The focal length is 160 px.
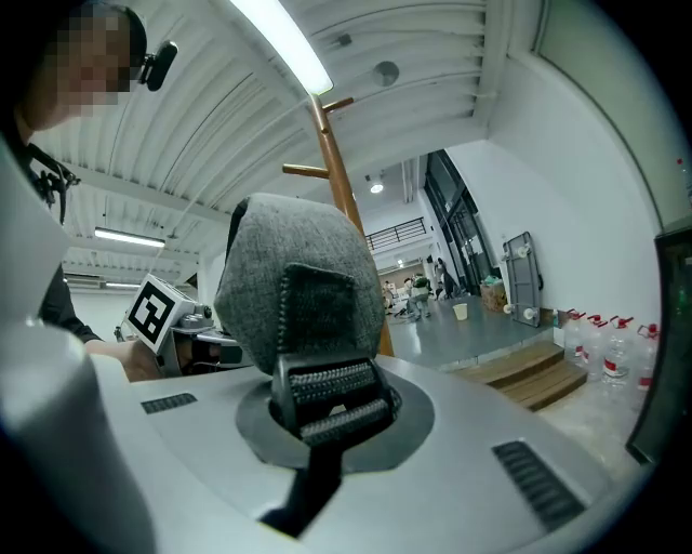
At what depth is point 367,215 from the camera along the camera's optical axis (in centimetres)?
572.0

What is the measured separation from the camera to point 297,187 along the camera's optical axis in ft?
6.62

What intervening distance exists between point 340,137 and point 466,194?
118.34 inches

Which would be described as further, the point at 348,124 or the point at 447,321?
the point at 447,321

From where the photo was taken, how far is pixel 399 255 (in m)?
5.33

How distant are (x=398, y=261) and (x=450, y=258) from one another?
1710 mm

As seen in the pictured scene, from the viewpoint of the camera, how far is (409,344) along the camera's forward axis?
2294 millimetres

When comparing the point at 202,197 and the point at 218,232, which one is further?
the point at 218,232

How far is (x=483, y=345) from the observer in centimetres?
143.1

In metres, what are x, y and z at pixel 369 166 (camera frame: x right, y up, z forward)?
(0.284, 1.295, 1.759)

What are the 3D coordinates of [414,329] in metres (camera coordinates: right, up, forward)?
(1.320, -1.078, 2.902)

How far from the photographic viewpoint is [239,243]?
7.2 cm

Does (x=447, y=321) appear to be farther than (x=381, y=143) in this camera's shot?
Yes

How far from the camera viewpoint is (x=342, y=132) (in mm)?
1431

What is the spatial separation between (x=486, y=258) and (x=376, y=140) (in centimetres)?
314.1

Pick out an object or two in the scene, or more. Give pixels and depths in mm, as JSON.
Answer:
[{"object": "rack", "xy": [336, 163], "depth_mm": 254}]

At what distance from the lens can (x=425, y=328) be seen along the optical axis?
276.9cm

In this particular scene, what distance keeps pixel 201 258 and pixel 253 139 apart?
10.395ft
